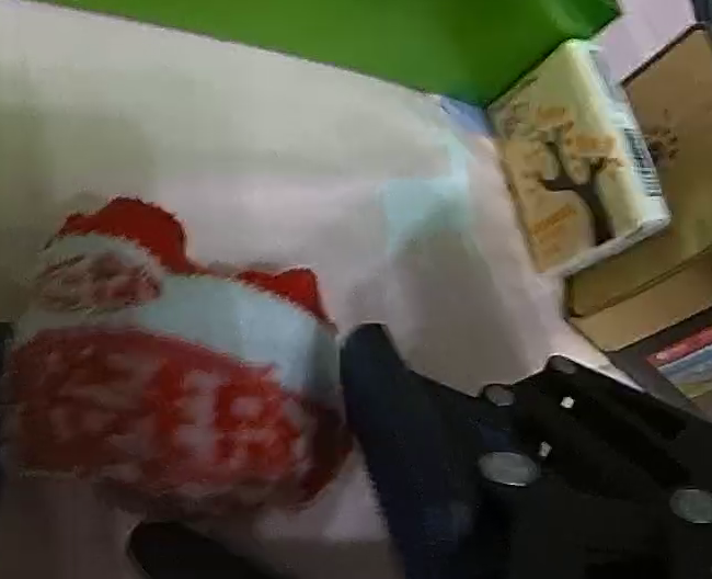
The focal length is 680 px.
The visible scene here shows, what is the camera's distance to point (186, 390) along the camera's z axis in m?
0.092

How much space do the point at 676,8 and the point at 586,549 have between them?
0.678 metres

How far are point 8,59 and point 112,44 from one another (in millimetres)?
30

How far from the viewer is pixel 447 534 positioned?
7.9 cm

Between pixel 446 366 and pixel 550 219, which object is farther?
pixel 550 219

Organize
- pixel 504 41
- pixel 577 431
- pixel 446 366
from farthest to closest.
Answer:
pixel 504 41 → pixel 446 366 → pixel 577 431

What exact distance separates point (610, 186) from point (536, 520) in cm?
16.4

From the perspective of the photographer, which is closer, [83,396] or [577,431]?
[83,396]

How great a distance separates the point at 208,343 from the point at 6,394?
0.104ft

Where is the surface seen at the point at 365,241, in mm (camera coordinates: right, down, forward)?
(3, -13, 189)

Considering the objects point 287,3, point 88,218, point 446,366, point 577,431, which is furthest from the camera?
point 446,366

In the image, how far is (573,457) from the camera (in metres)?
0.139

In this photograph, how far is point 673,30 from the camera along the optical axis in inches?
23.00

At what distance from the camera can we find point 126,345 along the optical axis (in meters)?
0.091

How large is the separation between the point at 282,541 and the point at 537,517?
0.076m

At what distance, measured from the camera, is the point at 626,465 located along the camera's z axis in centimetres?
13.6

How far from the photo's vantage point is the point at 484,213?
23.5 centimetres

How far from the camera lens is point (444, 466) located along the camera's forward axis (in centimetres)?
8.5

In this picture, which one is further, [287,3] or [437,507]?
[287,3]

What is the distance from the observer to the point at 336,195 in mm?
188

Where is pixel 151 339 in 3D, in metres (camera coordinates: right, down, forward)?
(-0.029, 0.008, 0.093)

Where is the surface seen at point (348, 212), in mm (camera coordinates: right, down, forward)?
(-2, -21, 189)

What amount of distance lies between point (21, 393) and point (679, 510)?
9.3 centimetres
